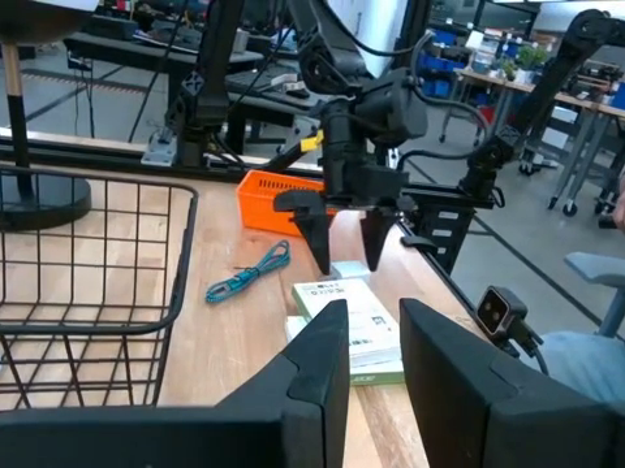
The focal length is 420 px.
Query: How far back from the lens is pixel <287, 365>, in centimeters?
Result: Pixel <287, 365> has a depth from the camera of 6.9 centimeters.
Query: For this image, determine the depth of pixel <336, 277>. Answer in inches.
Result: In this image, the depth of pixel <336, 277> is roughly 21.4 inches.
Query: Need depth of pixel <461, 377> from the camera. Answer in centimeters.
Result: From where the picture was taken, pixel <461, 377> is about 6.5 centimeters away.
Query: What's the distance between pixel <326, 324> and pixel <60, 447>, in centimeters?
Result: The Euclidean distance from pixel <326, 324> to pixel <60, 447> measures 5.8 centimeters.
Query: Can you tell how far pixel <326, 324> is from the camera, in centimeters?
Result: From the lens, pixel <326, 324> is about 8.8 centimeters away.
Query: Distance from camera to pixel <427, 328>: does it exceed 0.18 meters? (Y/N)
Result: N.
